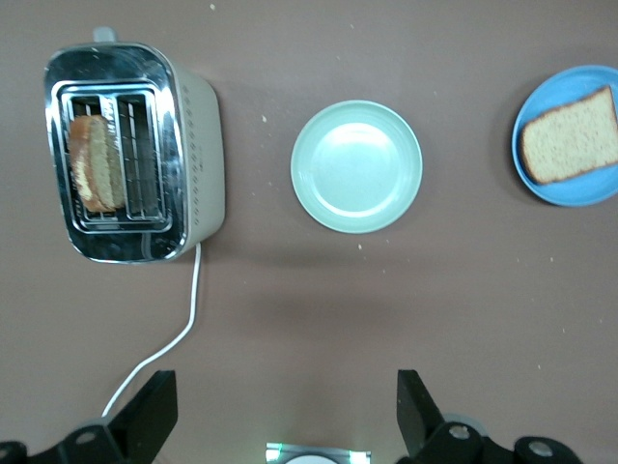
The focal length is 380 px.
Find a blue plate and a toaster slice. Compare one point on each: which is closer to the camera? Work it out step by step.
Blue plate: pixel (570, 193), depth ≈ 57.0 cm
Toaster slice: pixel (92, 164), depth ≈ 38.7 cm
Comparison: 38.7 < 57.0
Answer: toaster slice
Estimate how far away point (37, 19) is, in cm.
57.0
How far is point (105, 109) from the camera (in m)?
0.41
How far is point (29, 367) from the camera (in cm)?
69.0
